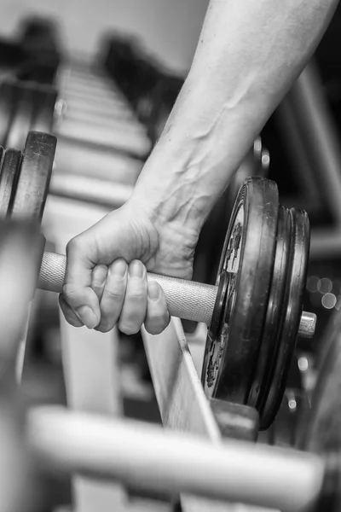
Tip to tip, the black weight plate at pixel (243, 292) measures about 7.1 inches.
